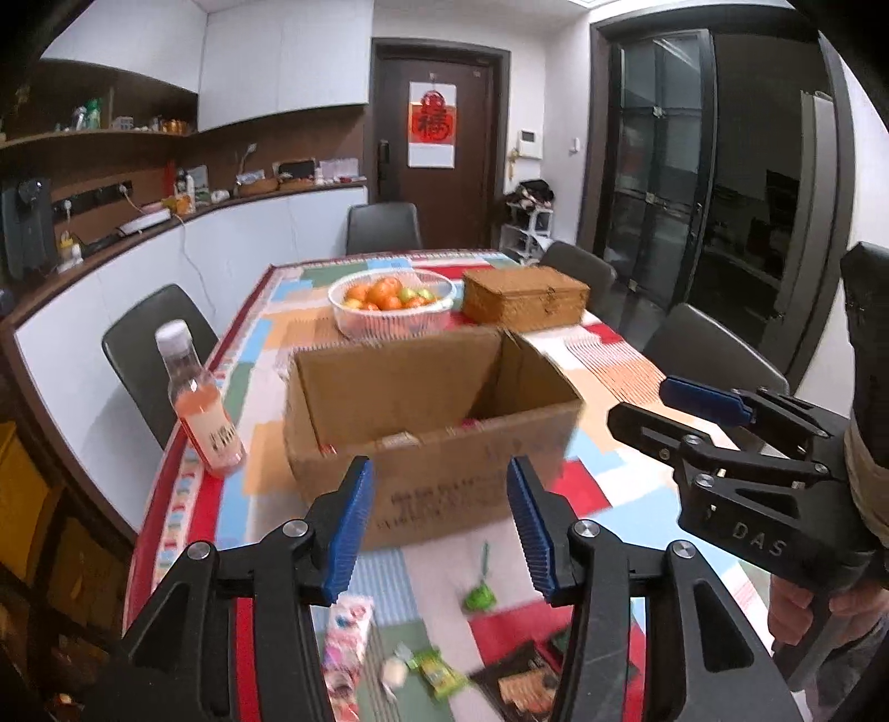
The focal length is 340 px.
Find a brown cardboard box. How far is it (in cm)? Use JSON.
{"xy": [350, 397], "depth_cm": 35.8}
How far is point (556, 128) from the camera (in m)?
1.78
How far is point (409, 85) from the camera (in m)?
1.73
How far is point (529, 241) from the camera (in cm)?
212.0
